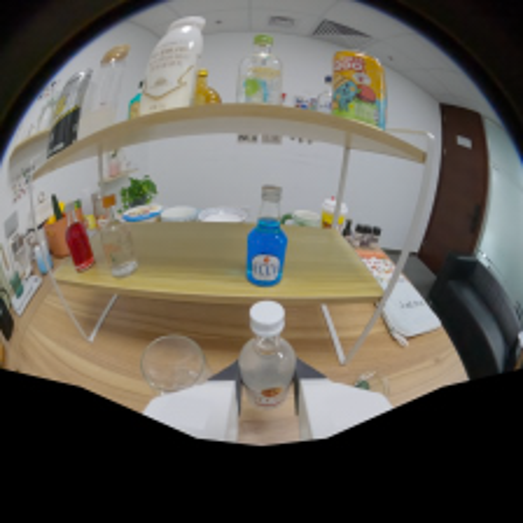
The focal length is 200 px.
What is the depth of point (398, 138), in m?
0.115
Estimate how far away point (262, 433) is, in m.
0.197
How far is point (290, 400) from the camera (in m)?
0.243
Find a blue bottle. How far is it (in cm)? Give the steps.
Position in the image: (267, 250)
Edge pixels: (248, 234), (285, 237)
Span in the image = √((285 − 248)² + (237 − 234)²) = 37 px
Physical span ≈ 3.5 cm
Depth = focal length × physical span / span in the image = 200 × 3.5 / 37 = 18.9 cm
